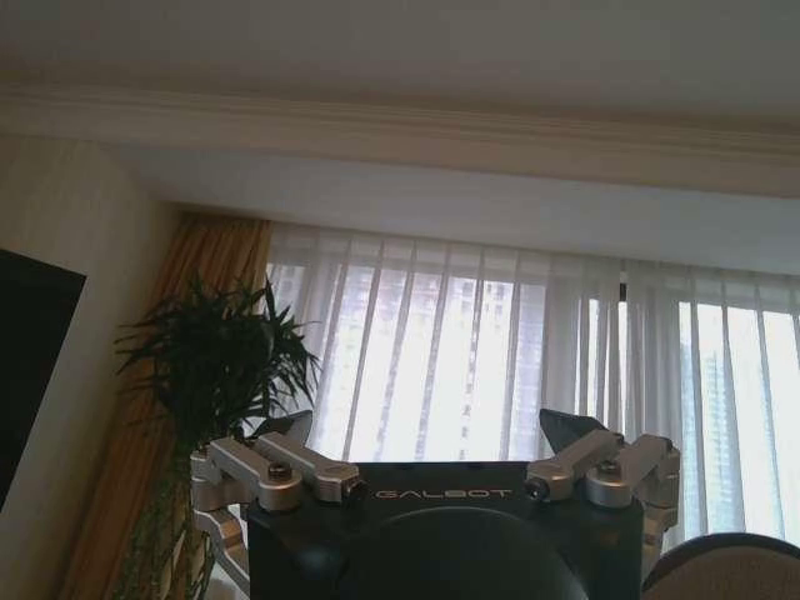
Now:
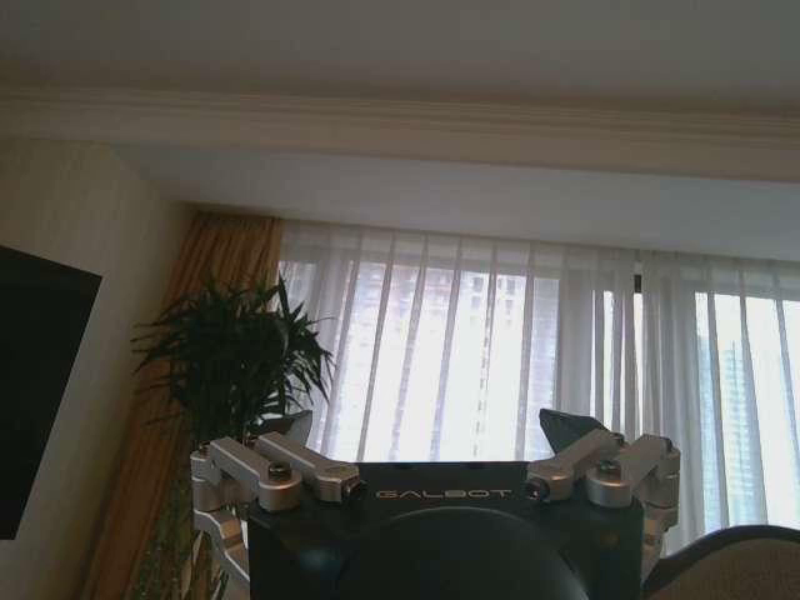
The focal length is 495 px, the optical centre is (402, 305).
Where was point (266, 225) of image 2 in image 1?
[255, 227]
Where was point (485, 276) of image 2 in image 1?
[473, 282]
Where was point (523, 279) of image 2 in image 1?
[510, 285]
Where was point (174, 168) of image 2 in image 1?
[162, 168]
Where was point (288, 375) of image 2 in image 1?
[273, 378]
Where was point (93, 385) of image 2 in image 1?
[75, 385]
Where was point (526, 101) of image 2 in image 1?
[515, 110]
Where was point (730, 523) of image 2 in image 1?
[709, 530]
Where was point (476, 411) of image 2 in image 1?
[463, 416]
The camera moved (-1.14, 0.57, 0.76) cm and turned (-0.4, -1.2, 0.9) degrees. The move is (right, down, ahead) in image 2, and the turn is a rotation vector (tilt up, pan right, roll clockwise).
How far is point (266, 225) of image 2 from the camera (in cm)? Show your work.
Same point in image 1: (255, 227)
Lens distortion: small
Without the rotation = (255, 227) rotated by (0.4, 1.2, -0.9) degrees = (265, 226)
Shift in x = 265 - 266 = -1 px, too small to triangulate
Estimated depth: about 275.4 cm
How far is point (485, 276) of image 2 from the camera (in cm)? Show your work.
Same point in image 1: (473, 282)
Lens distortion: small
Without the rotation = (473, 282) rotated by (0.4, 1.2, -0.9) degrees = (483, 277)
Shift in x = 483 - 485 = -2 px, too small to triangulate
Estimated depth: about 268.2 cm
